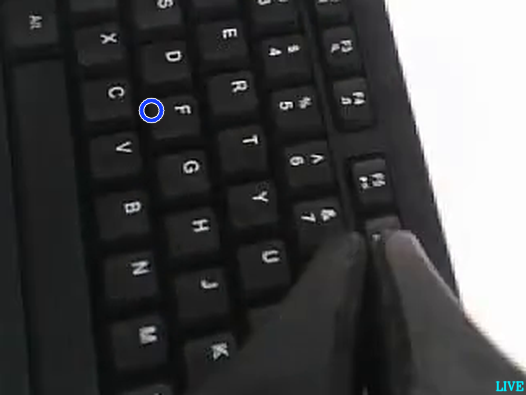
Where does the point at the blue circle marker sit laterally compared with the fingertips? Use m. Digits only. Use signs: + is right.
-0.064

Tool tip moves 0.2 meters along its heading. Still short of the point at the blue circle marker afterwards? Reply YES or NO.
NO

